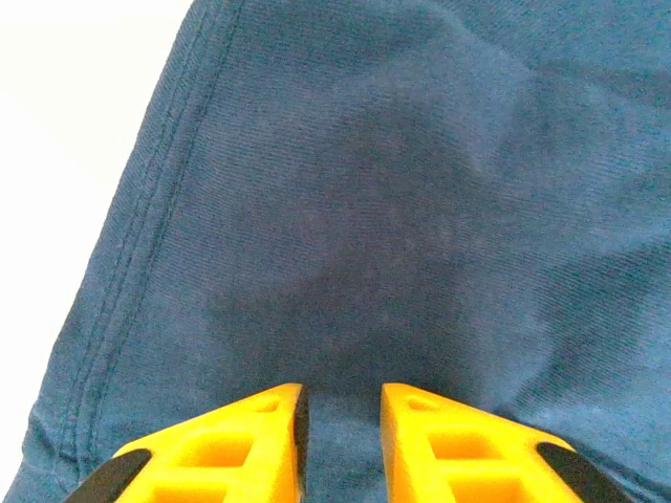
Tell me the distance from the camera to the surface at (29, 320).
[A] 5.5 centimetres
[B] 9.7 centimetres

B

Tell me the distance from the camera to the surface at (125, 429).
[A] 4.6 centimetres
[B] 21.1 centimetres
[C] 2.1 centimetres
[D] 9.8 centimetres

D

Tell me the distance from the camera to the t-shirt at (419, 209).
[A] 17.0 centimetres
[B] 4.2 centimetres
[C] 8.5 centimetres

C

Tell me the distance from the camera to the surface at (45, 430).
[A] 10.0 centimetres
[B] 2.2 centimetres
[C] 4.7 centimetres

A

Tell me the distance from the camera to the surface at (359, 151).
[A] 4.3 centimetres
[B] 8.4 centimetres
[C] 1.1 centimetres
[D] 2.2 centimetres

B

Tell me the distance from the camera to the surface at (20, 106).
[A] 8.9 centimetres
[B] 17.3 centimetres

A

